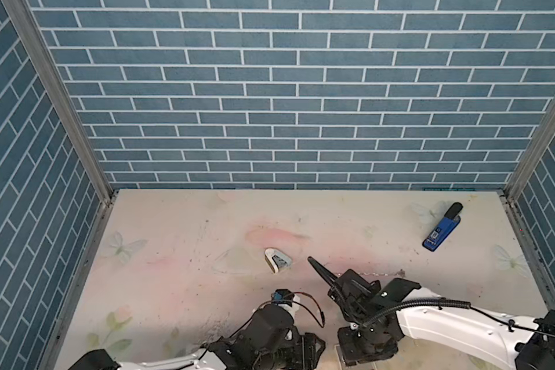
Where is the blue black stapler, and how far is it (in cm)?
(437, 236), 110.2 cm
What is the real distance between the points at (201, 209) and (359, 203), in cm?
44.8
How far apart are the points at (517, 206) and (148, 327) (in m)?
1.085
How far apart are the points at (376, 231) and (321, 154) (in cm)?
25.9
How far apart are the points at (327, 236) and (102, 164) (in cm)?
66.1
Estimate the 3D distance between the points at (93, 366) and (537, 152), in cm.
116.9
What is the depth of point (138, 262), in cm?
108.3
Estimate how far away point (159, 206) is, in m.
1.212
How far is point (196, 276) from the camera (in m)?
1.062
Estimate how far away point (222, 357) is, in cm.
64.7
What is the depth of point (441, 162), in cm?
120.2
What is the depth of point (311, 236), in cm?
114.2
